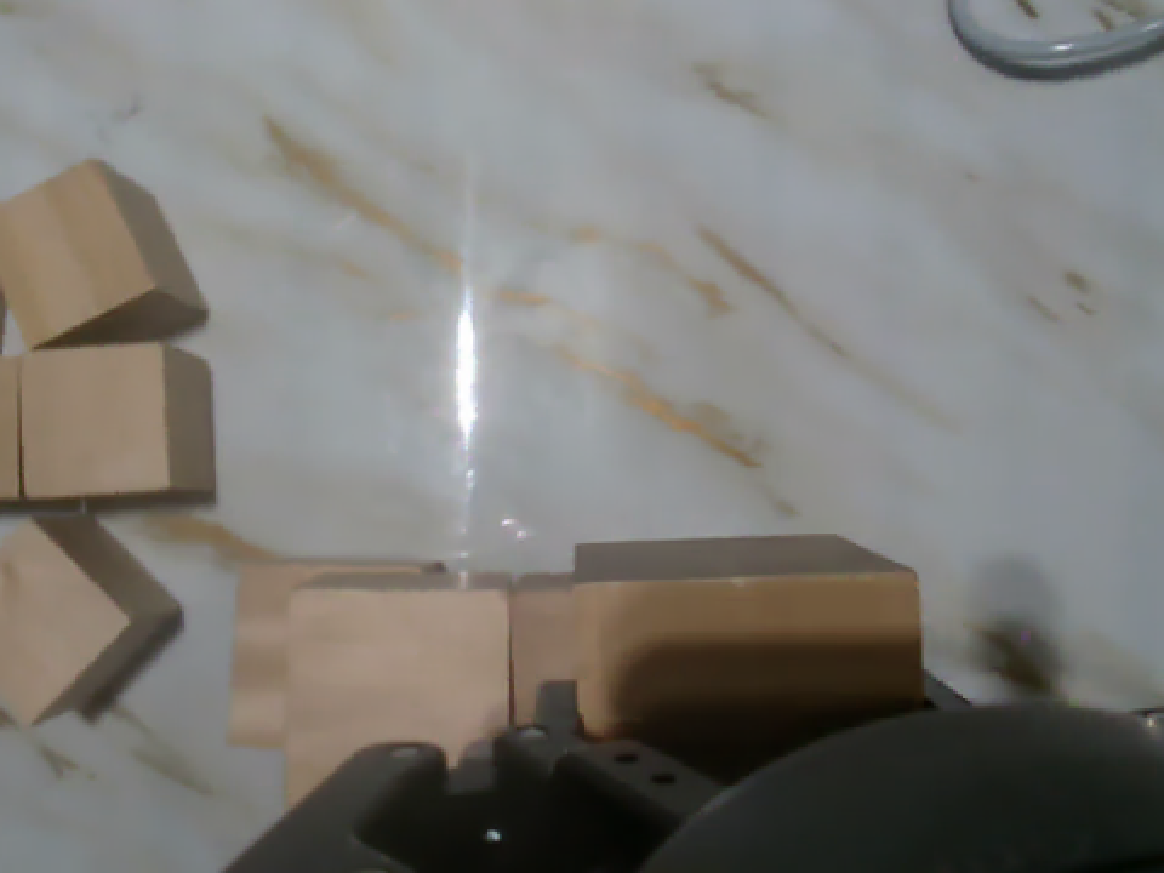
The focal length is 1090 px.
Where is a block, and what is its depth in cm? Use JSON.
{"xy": [81, 246], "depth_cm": 37.1}
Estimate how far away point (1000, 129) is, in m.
0.416
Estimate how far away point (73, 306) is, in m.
0.370
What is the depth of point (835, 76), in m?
0.419
